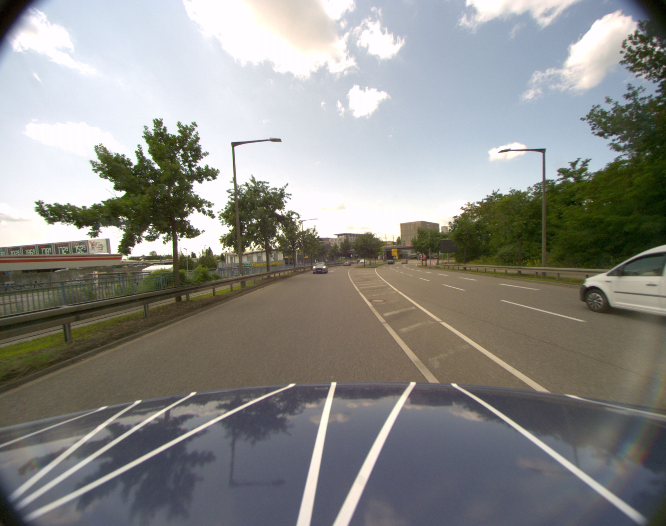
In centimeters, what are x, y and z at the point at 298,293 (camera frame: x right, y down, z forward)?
(-189, 151, 1246)

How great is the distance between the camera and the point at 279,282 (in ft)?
65.6

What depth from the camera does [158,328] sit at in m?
5.93

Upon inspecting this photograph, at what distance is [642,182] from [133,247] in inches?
935

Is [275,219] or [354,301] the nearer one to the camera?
[354,301]

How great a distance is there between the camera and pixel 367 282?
18692mm

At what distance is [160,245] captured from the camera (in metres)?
9.33

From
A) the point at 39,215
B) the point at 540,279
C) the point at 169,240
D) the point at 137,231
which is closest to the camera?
the point at 39,215

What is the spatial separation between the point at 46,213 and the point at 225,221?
16.8m

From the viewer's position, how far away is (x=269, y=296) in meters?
11.8

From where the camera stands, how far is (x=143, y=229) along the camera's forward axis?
275 inches

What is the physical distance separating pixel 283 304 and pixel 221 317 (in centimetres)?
258

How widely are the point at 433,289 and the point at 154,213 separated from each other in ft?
43.8

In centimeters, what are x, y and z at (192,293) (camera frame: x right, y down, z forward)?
(-506, 100, 831)

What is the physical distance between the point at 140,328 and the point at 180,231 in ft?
15.2

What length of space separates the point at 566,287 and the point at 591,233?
9556 millimetres

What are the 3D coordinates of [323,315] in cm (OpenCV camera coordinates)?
(-36, 157, 739)

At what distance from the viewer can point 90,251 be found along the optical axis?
1678 centimetres

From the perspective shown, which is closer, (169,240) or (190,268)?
(169,240)

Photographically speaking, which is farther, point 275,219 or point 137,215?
point 275,219

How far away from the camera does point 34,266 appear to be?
42.2 feet

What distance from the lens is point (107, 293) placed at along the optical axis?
30.7 feet

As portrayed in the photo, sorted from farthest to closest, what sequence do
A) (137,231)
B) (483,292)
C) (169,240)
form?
(483,292) → (169,240) → (137,231)
